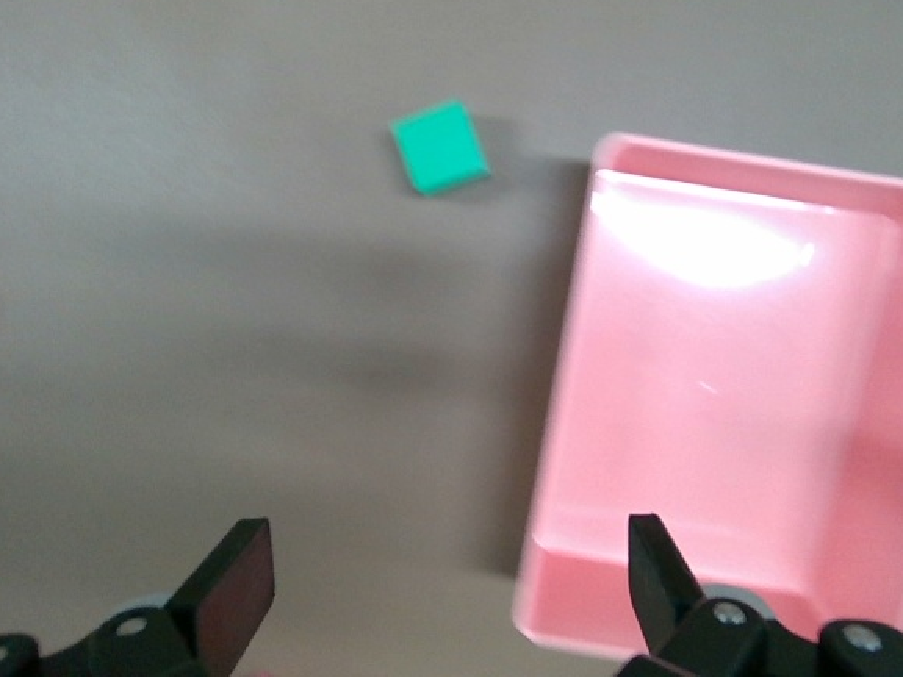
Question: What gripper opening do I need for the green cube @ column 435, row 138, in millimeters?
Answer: Approx. 51 millimetres.

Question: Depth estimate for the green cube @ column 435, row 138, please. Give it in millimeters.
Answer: Approx. 397 millimetres.

